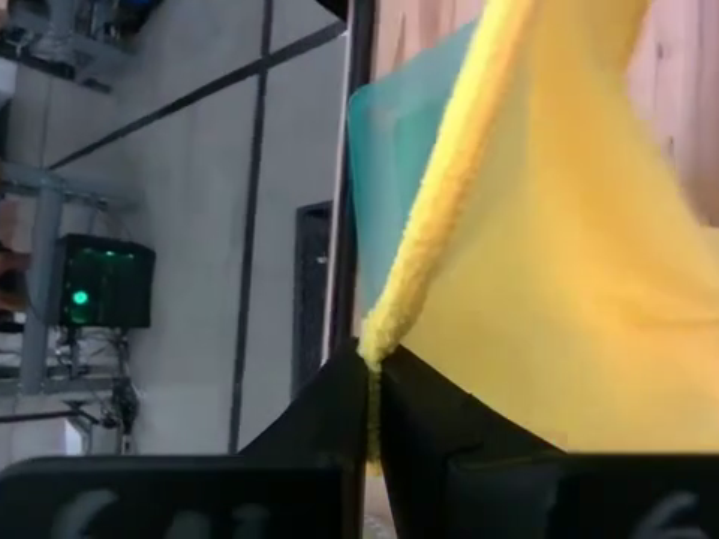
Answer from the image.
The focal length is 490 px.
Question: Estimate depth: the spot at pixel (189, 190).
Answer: 249.9 cm

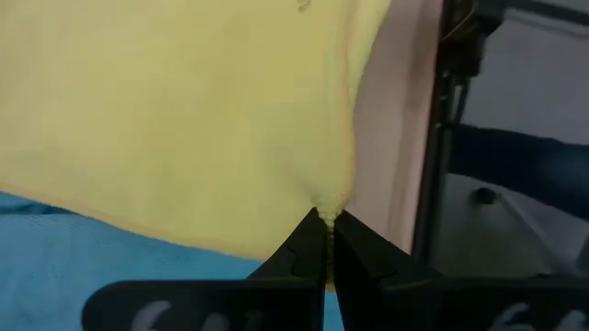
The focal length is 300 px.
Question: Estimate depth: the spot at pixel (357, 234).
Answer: 8.0 cm

